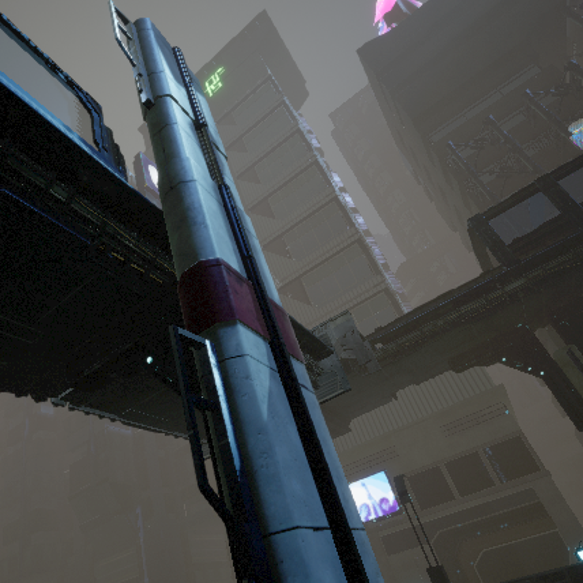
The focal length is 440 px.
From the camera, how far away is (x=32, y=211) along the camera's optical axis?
5648 mm

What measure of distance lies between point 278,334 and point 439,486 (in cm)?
2845

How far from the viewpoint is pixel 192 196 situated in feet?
22.7

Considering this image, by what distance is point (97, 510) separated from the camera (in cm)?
3866

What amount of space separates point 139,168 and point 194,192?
3545 cm

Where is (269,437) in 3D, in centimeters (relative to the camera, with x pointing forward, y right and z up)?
(452, -26, -158)

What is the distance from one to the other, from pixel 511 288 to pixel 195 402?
17.6m

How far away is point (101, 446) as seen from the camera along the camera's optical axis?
40.8 m

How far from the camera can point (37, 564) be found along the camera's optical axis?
38.3 metres

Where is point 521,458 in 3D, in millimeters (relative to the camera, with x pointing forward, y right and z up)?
(28435, 14210, -10639)

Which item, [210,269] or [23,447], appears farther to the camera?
[23,447]

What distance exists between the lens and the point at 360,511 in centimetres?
3058

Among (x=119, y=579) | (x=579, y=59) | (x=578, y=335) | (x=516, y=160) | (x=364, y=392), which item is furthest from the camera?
(x=579, y=59)

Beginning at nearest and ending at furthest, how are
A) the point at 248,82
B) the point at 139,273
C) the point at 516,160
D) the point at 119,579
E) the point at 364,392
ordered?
the point at 139,273 → the point at 364,392 → the point at 516,160 → the point at 119,579 → the point at 248,82

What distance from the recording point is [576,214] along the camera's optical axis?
18862 millimetres

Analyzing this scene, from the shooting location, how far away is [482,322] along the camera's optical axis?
19710 mm

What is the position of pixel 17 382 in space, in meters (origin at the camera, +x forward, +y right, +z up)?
(8.22, -5.72, -1.86)

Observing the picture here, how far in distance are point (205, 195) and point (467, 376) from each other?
2933 centimetres

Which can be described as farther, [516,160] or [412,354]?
[516,160]

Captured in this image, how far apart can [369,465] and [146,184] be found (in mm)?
29863

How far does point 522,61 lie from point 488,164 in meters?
8.53

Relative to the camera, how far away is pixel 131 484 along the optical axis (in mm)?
40770

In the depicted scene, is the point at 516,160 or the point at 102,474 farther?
the point at 102,474
